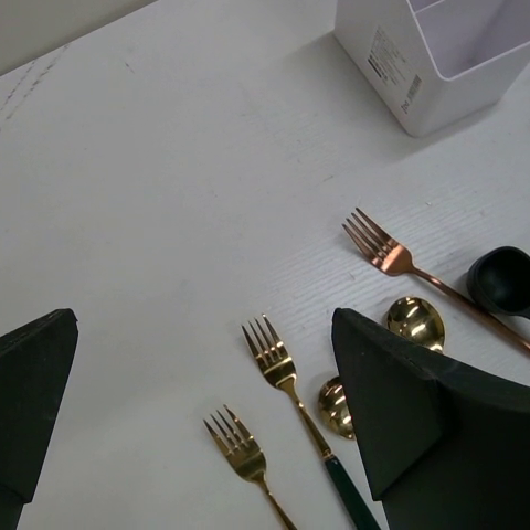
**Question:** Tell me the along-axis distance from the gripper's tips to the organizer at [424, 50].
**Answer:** Around 22.7 centimetres to go.

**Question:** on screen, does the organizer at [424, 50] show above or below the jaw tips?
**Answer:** The organizer at [424, 50] appears above the jaw tips in the photo.

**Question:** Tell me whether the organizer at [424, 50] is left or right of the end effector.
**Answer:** Confirmed: right.

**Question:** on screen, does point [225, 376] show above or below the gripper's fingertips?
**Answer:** In the frame, point [225, 376] is below the gripper's fingertips.

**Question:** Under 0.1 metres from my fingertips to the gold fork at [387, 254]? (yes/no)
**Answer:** no

